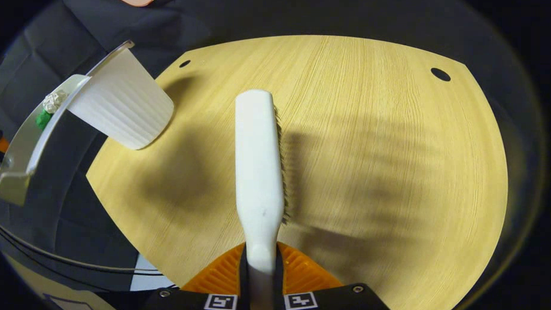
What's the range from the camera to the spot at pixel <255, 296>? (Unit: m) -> 0.088 m from the camera.
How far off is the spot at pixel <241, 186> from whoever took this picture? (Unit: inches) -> Roughly 4.3 in from the viewpoint.
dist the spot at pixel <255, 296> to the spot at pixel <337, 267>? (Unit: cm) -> 8.5 cm
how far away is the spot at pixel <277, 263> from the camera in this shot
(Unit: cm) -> It's roughly 10.0 cm from the lens.
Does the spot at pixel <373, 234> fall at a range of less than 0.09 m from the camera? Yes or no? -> No.
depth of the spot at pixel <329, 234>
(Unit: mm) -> Around 156 mm.
